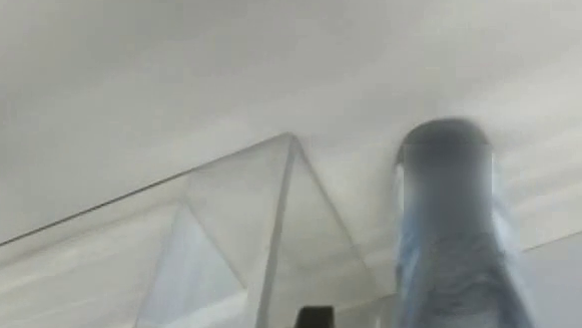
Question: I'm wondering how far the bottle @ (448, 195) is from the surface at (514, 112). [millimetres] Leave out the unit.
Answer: 58

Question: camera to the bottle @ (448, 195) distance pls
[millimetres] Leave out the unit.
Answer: 311

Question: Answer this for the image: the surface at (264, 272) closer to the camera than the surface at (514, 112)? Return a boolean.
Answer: true

